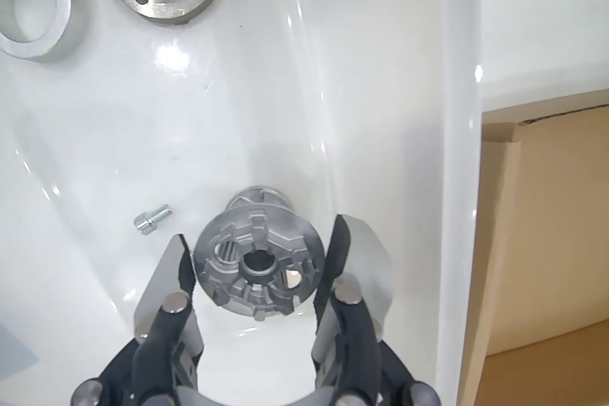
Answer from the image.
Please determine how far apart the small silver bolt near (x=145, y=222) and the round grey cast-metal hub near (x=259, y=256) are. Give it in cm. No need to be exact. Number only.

9

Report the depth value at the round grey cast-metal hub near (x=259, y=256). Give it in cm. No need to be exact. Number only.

11

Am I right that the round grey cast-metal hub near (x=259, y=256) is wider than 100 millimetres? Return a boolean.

false

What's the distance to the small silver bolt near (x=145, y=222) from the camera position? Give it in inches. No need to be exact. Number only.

7

